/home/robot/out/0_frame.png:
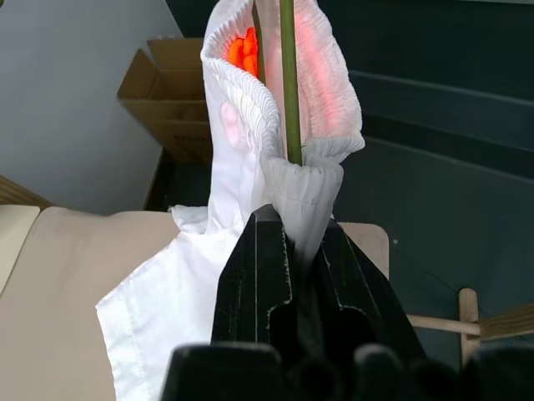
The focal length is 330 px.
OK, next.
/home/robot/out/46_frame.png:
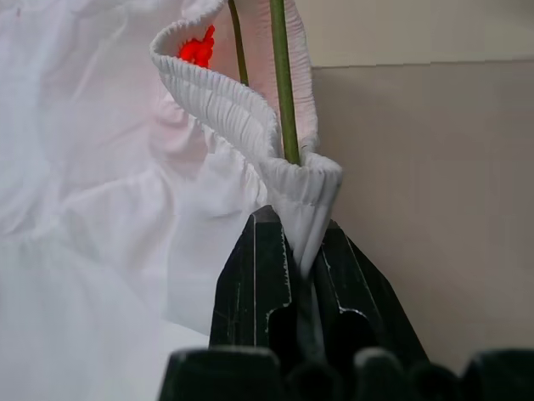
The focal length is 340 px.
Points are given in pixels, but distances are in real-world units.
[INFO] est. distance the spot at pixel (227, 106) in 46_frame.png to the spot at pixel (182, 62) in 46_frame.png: 2.3 cm
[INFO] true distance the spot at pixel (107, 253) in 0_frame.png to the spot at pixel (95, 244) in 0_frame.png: 2.4 cm
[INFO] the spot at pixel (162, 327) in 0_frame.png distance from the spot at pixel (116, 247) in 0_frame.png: 11.6 cm
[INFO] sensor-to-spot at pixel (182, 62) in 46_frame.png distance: 10.4 cm
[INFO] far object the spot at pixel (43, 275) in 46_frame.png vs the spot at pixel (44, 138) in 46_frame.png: The spot at pixel (44, 138) in 46_frame.png
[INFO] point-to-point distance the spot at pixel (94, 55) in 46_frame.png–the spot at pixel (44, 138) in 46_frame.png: 9.3 cm
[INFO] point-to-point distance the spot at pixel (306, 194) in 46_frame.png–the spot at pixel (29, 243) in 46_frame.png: 22.6 cm
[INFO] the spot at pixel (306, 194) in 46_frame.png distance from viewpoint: 6.4 cm
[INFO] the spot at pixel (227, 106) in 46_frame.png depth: 9.7 cm
